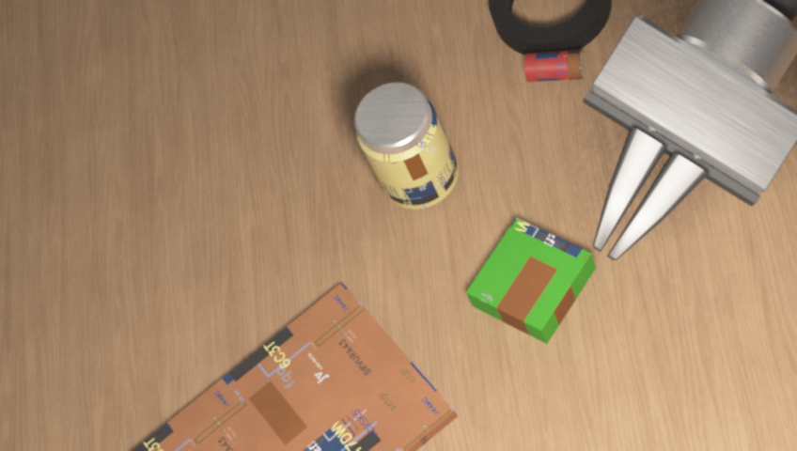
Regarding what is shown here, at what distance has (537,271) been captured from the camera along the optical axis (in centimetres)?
140.1

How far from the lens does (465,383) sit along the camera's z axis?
140.1cm

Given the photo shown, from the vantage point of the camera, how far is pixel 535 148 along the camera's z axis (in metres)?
1.492

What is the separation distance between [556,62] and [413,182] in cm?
17.6

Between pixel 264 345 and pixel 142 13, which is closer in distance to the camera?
pixel 264 345

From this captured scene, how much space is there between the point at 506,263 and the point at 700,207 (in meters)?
0.172

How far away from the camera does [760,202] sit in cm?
141.2

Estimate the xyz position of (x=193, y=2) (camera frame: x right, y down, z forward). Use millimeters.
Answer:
(-203, -221, 1671)

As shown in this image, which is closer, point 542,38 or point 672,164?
point 672,164

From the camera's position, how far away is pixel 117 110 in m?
1.630

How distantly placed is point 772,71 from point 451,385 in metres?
0.440

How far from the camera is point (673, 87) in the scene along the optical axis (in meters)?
1.091

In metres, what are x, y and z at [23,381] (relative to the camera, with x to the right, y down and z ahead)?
(-0.335, 0.140, 1.510)

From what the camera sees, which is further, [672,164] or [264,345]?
[264,345]

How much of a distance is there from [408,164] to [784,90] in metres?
0.333

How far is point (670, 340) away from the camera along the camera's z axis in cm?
137.3

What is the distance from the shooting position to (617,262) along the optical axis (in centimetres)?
141.9
